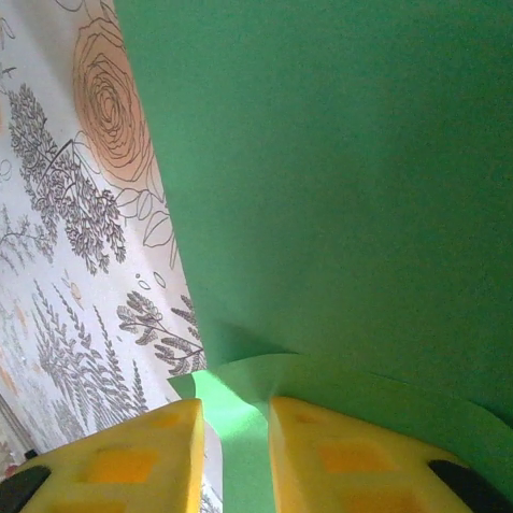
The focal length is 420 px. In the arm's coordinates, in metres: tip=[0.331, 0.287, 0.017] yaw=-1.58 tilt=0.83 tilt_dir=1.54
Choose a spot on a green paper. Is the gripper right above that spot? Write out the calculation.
Green paper: pixel (370, 160)
Going straight down, the gripper lands at: (244, 413)
Error right in the picture ~ 0.021 m
Error up in the picture ~ 0.059 m
Picture right, in the arm's axes = (cos(yaw), sin(yaw)) = (cos(-1.58), sin(-1.58)) = (-0.009, -1.000)
Picture up, in the arm's axes = (-sin(yaw), cos(yaw)) = (1.000, -0.009)
Move = error right * picture right + error up * picture up = 0.021 * (-0.009, -1.000) + 0.059 * (1.000, -0.009) = (0.059, -0.022) m
New position = tip + move = (0.331, 0.287) + (0.059, -0.022) = (0.390, 0.265) m
Length of the move = sqrt(0.059**2 + (-0.022)**2) = 0.063 m
Lined up (within 0.02 m)? 0.063 >= 0.02, so no
